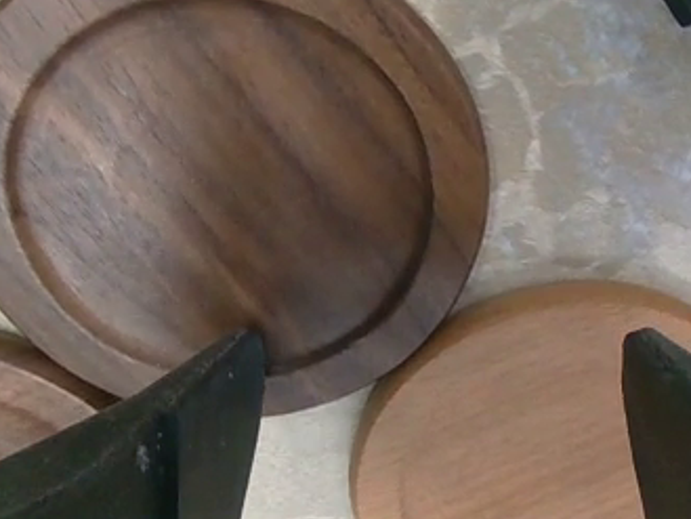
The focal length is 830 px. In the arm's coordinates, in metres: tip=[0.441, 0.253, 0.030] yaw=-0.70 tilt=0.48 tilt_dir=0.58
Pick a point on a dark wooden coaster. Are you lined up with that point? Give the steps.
Dark wooden coaster: pixel (208, 135)
Spot straight below the gripper: (437, 325)
Gap right in the image ≈ -0.037 m
Gap up in the image ≈ 0.039 m
Image right, in the arm's axes = (cos(yaw), sin(yaw)) = (cos(-0.70), sin(-0.70)) = (0.765, -0.644)
Image up, in the arm's axes = (-sin(yaw), cos(yaw)) = (0.644, 0.765)
Move = gap right * image right + gap up * image up = -0.037 * (0.765, -0.644) + 0.039 * (0.644, 0.765) = (-0.003, 0.054) m
New position = tip + move = (0.441, 0.253) + (-0.003, 0.054) = (0.438, 0.307) m
Distance to move = sqrt((-0.003)^2 + 0.054^2) = 0.054 m
Lined up (within 0.02 m)? 0.054 >= 0.02, so no
